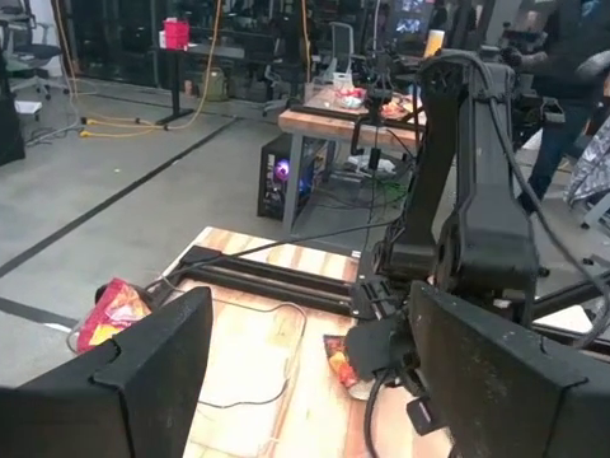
please estimate depth for point (x=20, y=168) 308.8 centimetres
Find the depth of point (x=247, y=368). 57.3 centimetres
Which is closer to where the photo was taken from, point (x=465, y=140) or point (x=503, y=266)? point (x=503, y=266)
Find out if point (x=67, y=124) is farther than 200 centimetres from the camera
Write 1 for yes and 0 for no. 1
What's the camera depth reading for point (x=569, y=211)? 314.2 centimetres
Along the viewing direction, how far away is point (x=32, y=415)? 3.7 centimetres
What is the direct line distance between point (x=465, y=140) and point (x=503, y=266)? 12.9 centimetres
